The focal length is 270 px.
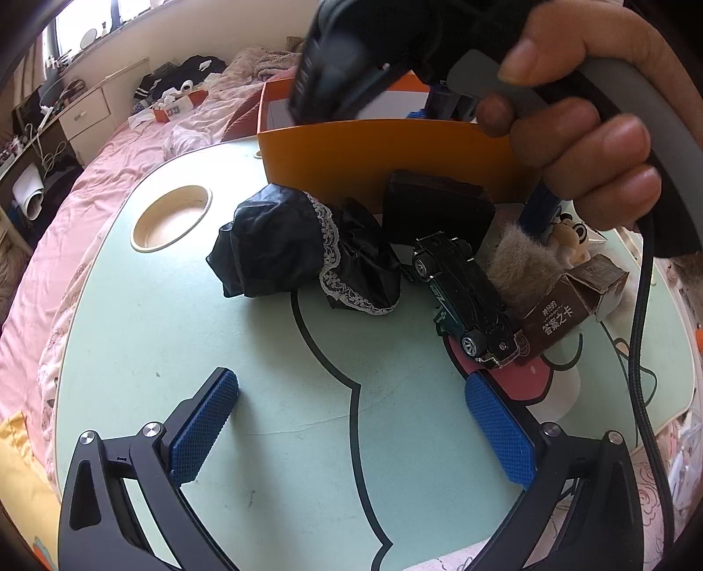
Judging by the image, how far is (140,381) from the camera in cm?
10.7

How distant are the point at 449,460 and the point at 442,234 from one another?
0.343ft

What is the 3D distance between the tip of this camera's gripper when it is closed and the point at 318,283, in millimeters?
45

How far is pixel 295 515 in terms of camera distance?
81mm

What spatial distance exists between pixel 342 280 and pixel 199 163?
0.718ft

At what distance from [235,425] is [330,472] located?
0.148 ft

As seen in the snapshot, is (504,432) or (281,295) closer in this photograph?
(504,432)

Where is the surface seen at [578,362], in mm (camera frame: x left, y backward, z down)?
(-135, -115, 40)

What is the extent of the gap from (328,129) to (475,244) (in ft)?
0.328

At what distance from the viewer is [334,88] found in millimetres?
92

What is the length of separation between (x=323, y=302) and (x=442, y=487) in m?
0.103

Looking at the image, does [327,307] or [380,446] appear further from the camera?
[327,307]

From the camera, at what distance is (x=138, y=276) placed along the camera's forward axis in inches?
5.66

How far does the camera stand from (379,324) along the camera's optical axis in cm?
12.9

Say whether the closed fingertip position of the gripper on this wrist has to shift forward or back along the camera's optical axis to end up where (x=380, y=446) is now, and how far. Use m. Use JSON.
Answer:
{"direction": "back", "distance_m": 0.032}

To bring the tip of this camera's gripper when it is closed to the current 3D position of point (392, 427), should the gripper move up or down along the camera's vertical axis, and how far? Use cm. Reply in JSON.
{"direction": "down", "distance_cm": 2.0}

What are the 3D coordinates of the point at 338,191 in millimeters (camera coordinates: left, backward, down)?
(7, -143, -58)

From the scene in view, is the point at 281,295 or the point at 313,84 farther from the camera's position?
the point at 281,295

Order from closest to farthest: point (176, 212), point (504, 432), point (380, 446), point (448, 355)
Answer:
point (504, 432) < point (380, 446) < point (448, 355) < point (176, 212)

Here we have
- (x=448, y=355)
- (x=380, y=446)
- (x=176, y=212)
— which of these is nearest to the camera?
(x=380, y=446)

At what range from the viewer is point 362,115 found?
209mm

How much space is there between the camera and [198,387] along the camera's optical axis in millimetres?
109

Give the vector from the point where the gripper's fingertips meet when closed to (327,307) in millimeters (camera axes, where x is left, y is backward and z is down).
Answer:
(11, -3, -29)

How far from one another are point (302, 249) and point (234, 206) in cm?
11.0

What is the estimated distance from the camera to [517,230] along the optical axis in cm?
10.9

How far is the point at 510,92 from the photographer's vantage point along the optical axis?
0.060 metres

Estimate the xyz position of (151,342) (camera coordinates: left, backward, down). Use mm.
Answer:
(111, -119, 26)
